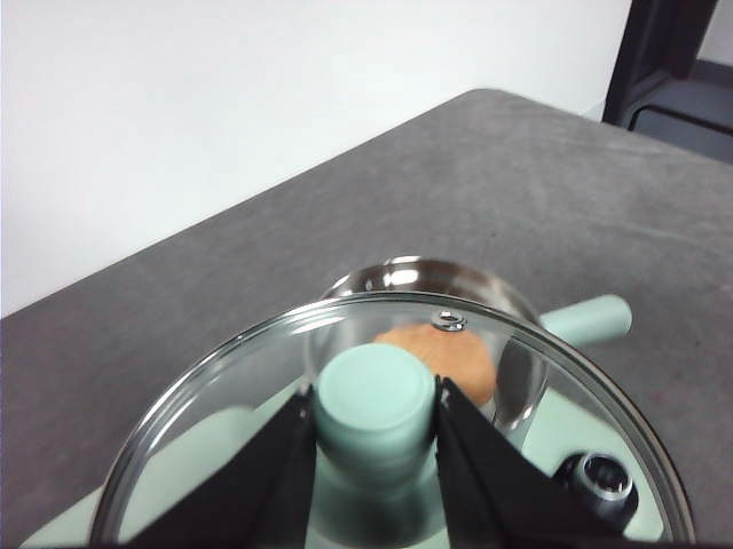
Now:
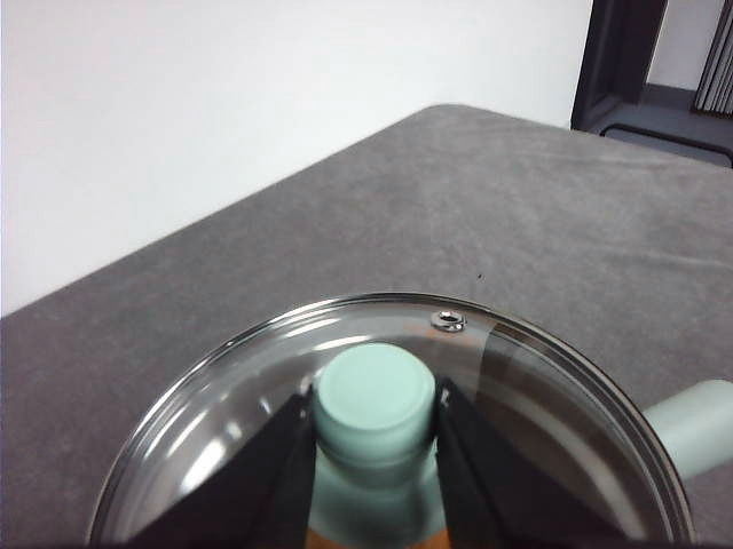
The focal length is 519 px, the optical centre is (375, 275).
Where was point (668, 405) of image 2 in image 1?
[578, 306]
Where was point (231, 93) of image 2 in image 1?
[317, 83]
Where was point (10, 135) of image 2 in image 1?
[174, 115]
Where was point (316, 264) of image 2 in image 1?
[374, 218]
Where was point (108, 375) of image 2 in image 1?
[236, 283]
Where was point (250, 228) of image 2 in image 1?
[324, 188]
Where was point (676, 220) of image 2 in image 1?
[655, 200]
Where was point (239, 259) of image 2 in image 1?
[318, 211]
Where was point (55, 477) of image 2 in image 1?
[212, 339]
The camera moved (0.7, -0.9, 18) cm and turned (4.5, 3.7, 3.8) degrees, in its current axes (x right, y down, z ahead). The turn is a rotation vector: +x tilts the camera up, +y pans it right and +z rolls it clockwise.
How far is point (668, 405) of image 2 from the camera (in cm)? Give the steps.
In image 1: (578, 306)
Lens distortion: small
Without the rotation = (578, 306) rotated by (-4.5, -3.7, -3.8) degrees = (544, 334)
Parallax in x = 544 − 668 = -124 px
Pixels from centre = 544 − 375 = 169 px
Depth = (focal length × move right − pixels from centre × move ahead) / parallax = (519 × 0.7 − 169 × 18) / (-124) = (363.3 − 3042) / (-124) = -2678.7 / (-124) = 21.6 cm
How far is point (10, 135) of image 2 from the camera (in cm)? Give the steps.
In image 1: (174, 115)
Lens distortion: small
Without the rotation = (174, 115) rotated by (-4.5, -3.7, -3.8) degrees = (130, 170)
Parallax in x = 130 − 10 = 120 px
Pixels from centre = 130 − 375 = -245 px
Depth = (focal length × move right − pixels from centre × move ahead) / parallax = (519 × 0.7 − (-245) × 18) / 120 = (363.3 − (-4410)) / 120 = 4773.3 / 120 = 39.8 cm
